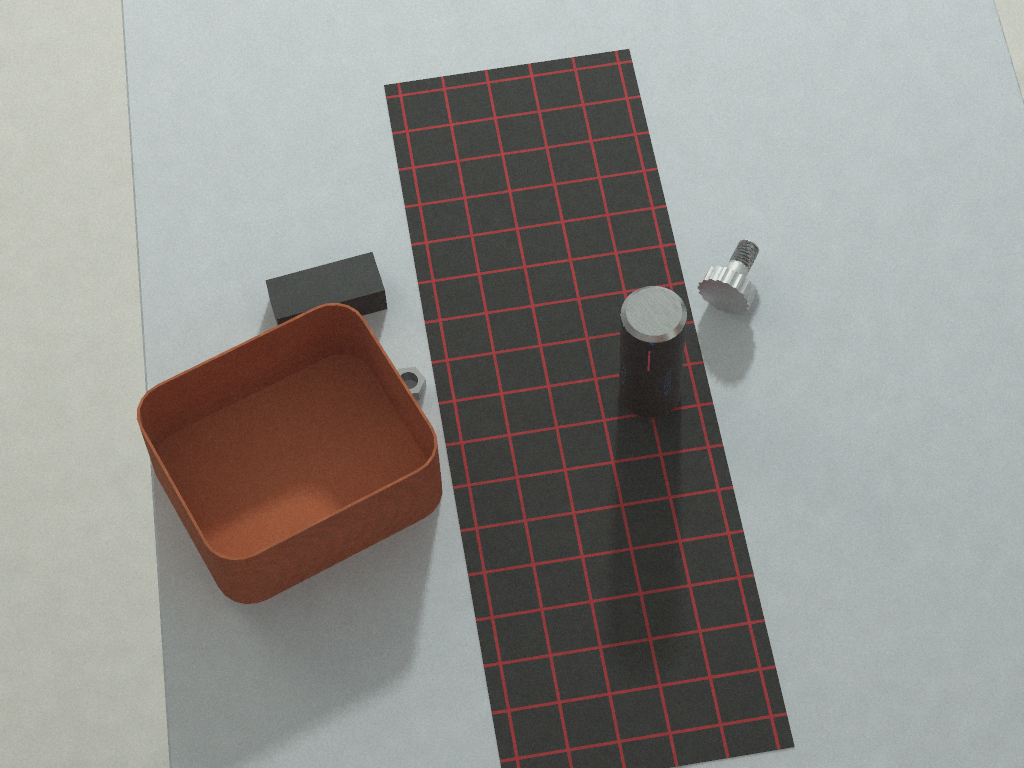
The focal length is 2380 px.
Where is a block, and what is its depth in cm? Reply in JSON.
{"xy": [329, 287], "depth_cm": 204.2}
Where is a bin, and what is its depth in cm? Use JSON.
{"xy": [291, 452], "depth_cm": 199.6}
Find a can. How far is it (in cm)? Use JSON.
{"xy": [651, 351], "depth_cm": 190.4}
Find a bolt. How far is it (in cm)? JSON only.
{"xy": [731, 281], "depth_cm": 201.7}
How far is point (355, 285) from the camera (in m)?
2.04
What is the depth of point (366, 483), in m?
1.98
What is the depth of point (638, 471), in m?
1.98
